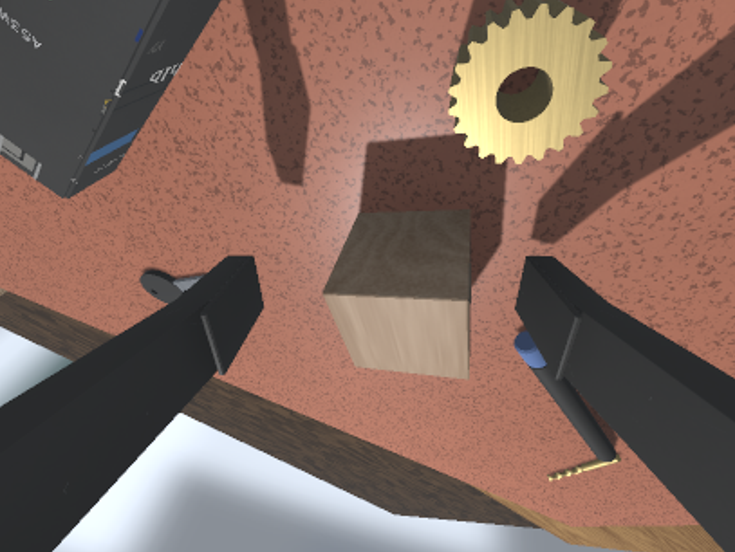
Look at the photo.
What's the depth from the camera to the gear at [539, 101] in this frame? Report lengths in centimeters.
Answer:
6.6
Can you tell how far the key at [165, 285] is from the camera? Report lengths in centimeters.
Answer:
18.3
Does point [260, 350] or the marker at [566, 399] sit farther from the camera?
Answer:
point [260, 350]
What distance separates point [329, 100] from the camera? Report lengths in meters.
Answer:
0.090
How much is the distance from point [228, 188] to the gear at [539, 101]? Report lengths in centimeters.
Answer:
10.8
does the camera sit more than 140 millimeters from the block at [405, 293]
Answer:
Nope.
